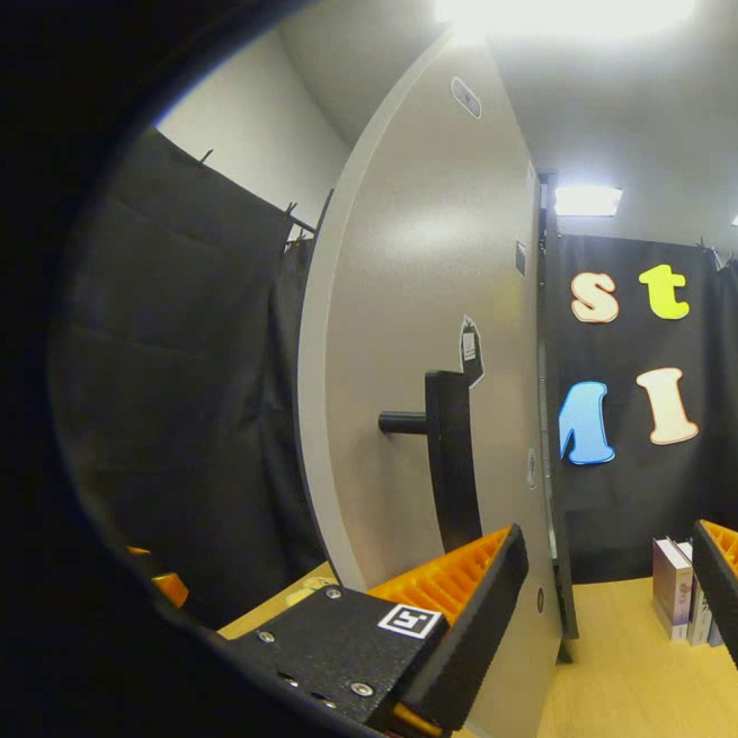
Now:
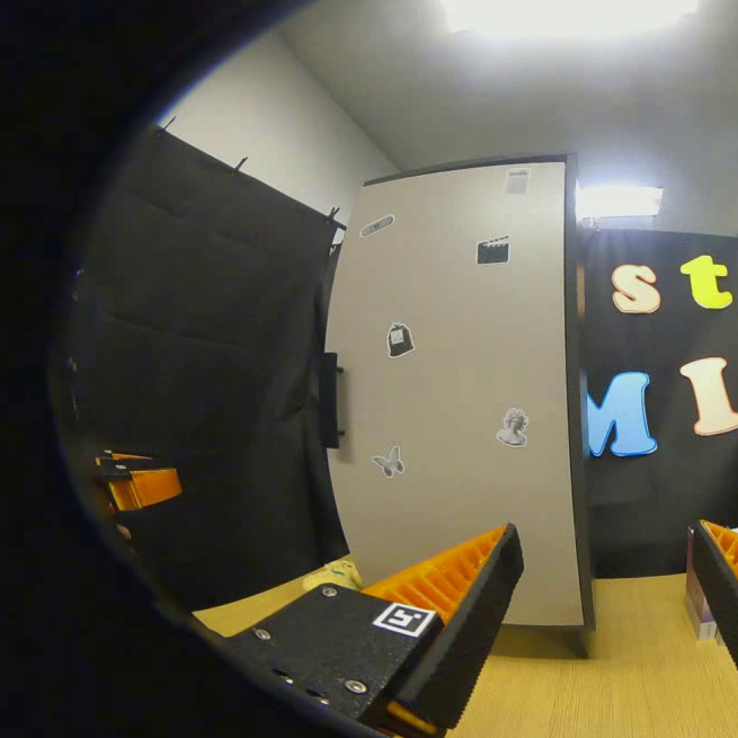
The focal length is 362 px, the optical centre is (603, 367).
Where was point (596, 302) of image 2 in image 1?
[555, 310]
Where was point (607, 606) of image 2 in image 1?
[580, 610]
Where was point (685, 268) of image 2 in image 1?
[644, 277]
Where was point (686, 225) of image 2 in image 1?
[645, 232]
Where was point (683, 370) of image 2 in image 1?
[639, 379]
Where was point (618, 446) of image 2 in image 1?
[576, 455]
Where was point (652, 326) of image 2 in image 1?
[609, 335]
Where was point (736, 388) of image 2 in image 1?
[691, 398]
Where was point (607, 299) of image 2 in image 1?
[566, 307]
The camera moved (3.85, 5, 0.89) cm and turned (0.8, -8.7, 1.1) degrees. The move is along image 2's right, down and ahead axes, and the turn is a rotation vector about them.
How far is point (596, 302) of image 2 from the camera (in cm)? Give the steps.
Match in image 1: (555, 310)
Lens distortion: too large to triangulate
Depth by eye ~ 119.6 cm
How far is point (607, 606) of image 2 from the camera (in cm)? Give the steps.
Match in image 1: (580, 610)
Lens distortion: too large to triangulate
Depth by eye ~ 57.3 cm
